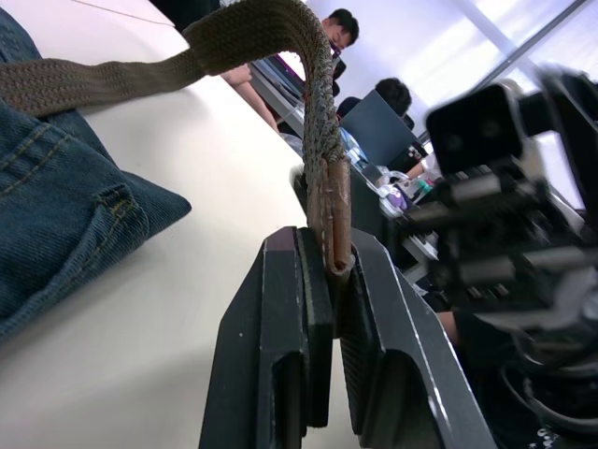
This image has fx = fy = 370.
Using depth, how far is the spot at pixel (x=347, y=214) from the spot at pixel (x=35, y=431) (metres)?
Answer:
Approx. 0.110 metres.
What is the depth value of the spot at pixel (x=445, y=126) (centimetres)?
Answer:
Approx. 18.8 centimetres.
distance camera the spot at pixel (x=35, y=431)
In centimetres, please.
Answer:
Approx. 10.4 centimetres.
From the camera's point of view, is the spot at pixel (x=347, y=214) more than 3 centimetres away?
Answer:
Yes.
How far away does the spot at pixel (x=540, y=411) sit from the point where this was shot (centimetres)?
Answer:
Approx. 25.7 centimetres.
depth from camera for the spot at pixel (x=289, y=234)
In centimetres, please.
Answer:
Approx. 7.7 centimetres.
